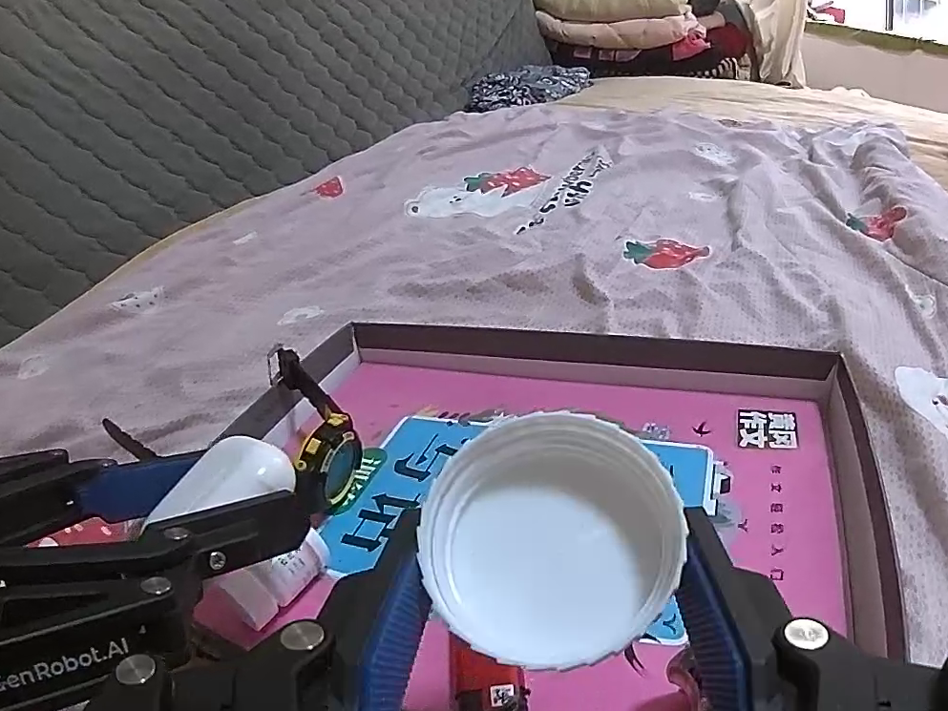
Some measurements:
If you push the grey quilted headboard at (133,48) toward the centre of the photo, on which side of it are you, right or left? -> left
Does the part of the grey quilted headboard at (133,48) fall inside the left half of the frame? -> yes
